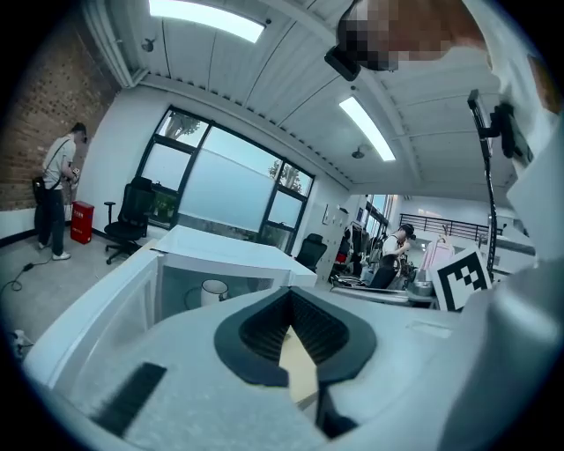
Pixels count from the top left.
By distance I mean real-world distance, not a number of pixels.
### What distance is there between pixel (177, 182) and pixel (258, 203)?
Approx. 1.58 meters.

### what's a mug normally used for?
drinking hot drinks

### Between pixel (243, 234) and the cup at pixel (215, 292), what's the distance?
Approx. 2.41 meters.

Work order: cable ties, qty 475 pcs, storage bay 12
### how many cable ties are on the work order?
475 pcs

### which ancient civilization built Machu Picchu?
the Inca

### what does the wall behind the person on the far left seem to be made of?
It looks like brick.

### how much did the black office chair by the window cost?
can't tell from the photo

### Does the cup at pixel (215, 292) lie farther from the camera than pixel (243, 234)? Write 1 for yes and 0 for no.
0

